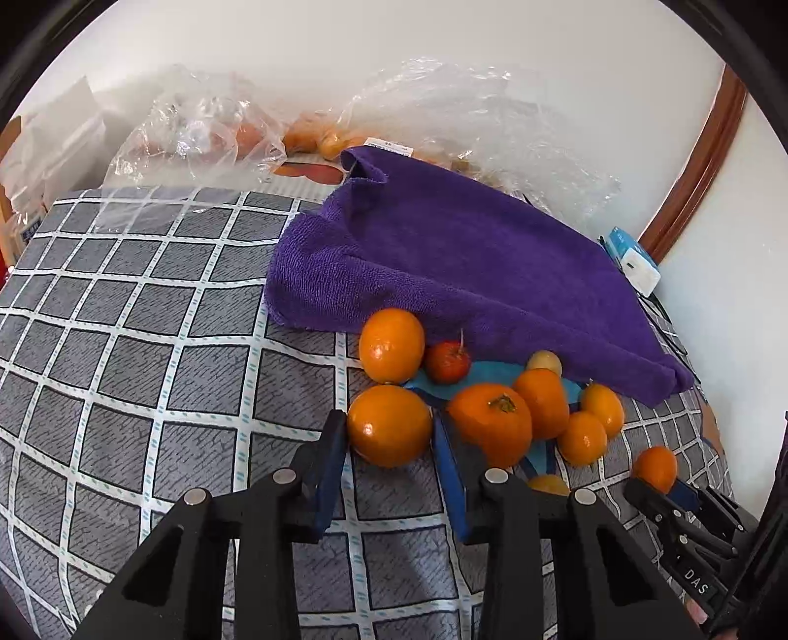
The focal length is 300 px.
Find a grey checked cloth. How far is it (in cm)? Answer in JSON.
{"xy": [148, 378], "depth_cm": 10.5}
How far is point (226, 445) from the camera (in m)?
0.100
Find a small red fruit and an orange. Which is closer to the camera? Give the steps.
Small red fruit: pixel (447, 361), depth ≈ 14.6 cm
Orange: pixel (389, 423), depth ≈ 10.6 cm
Depths: 10.6 < 14.6
Answer: orange
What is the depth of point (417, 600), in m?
0.084
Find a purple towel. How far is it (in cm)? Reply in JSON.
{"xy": [414, 236], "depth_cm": 22.8}
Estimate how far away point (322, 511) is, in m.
0.070
